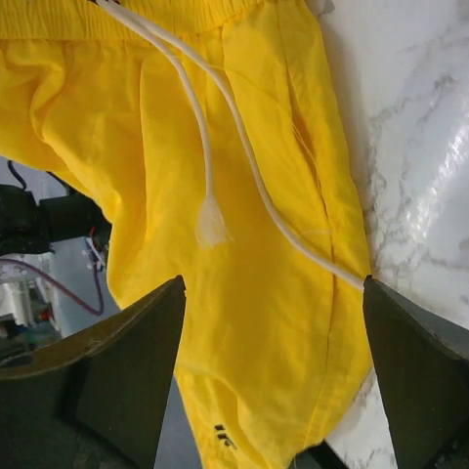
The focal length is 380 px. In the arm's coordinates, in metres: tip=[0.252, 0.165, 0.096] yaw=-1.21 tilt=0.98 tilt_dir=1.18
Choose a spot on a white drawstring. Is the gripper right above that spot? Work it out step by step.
White drawstring: pixel (131, 20)
Where the gripper would land: (391, 244)
Gap right in the picture ~ -0.149 m
Gap up in the picture ~ 0.127 m
Picture right, in the arm's axes = (cos(yaw), sin(yaw)) = (cos(-1.21), sin(-1.21)) = (0.353, -0.936)
Picture up, in the arm's axes = (-sin(yaw), cos(yaw)) = (0.936, 0.353)
Move = gap right * picture right + gap up * picture up = -0.149 * (0.353, -0.936) + 0.127 * (0.936, 0.353) = (0.066, 0.184) m
Target = tip + move = (0.252, 0.165) + (0.066, 0.184) = (0.318, 0.349) m
Length of the move = sqrt(0.066**2 + 0.184**2) = 0.195 m
Lined up (within 0.02 m)? 0.195 >= 0.02, so no
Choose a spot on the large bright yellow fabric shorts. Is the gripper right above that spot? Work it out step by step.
Large bright yellow fabric shorts: pixel (72, 98)
Where the gripper would land: (391, 244)
Gap right in the picture ~ -0.201 m
Gap up in the picture ~ 0.083 m
Picture right, in the arm's axes = (cos(yaw), sin(yaw)) = (cos(-1.21), sin(-1.21)) = (0.353, -0.936)
Picture up, in the arm's axes = (-sin(yaw), cos(yaw)) = (0.936, 0.353)
Move = gap right * picture right + gap up * picture up = -0.201 * (0.353, -0.936) + 0.083 * (0.936, 0.353) = (0.007, 0.217) m
Target = tip + move = (0.252, 0.165) + (0.007, 0.217) = (0.259, 0.382) m
Length of the move = sqrt(0.007**2 + 0.217**2) = 0.217 m
Lined up (within 0.02 m)? 0.217 >= 0.02, so no
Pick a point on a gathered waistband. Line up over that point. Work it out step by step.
Gathered waistband: pixel (56, 20)
Where the gripper would land: (391, 244)
Gap right in the picture ~ -0.200 m
Gap up in the picture ~ 0.132 m
Picture right, in the arm's axes = (cos(yaw), sin(yaw)) = (cos(-1.21), sin(-1.21)) = (0.353, -0.936)
Picture up, in the arm's axes = (-sin(yaw), cos(yaw)) = (0.936, 0.353)
Move = gap right * picture right + gap up * picture up = -0.200 * (0.353, -0.936) + 0.132 * (0.936, 0.353) = (0.053, 0.234) m
Target = tip + move = (0.252, 0.165) + (0.053, 0.234) = (0.305, 0.399) m
Length of the move = sqrt(0.053**2 + 0.234**2) = 0.240 m
Lined up already (within 0.02 m)? 0.240 >= 0.02, so no
